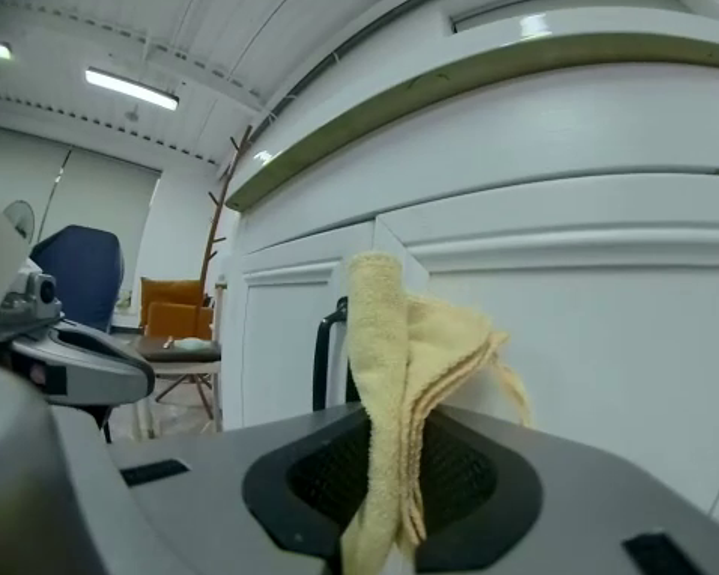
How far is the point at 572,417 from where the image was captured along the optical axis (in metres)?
0.070

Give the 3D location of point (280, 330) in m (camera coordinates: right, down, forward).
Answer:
(-0.091, 0.049, 0.259)

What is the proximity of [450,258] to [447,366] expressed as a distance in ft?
0.220

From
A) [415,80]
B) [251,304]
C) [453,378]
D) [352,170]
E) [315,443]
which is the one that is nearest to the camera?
[315,443]

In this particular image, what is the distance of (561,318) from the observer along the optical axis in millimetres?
82

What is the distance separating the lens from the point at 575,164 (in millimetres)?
79

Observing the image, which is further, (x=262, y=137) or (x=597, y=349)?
(x=262, y=137)

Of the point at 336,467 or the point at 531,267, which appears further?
the point at 531,267

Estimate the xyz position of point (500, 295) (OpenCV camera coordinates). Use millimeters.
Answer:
(75, 4, 106)

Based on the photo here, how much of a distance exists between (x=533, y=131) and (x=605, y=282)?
0.099 meters

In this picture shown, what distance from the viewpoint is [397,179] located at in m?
0.165

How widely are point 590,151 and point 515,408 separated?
15.5 centimetres

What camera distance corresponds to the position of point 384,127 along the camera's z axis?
18.6 cm

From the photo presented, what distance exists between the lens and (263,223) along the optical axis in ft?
1.087

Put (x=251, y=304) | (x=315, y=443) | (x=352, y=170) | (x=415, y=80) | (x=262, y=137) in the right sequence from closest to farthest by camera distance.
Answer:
(x=315, y=443), (x=415, y=80), (x=352, y=170), (x=251, y=304), (x=262, y=137)

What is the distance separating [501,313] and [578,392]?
0.057 meters

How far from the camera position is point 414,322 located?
103 millimetres

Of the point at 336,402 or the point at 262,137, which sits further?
the point at 262,137

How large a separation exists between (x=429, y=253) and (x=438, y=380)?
0.080 meters

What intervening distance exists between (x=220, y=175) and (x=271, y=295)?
4.531m

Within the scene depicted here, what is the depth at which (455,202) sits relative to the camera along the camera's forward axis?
5.08 inches

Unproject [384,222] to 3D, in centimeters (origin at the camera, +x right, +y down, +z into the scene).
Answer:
(1.8, -5.0, 16.8)

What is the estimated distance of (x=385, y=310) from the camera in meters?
0.097
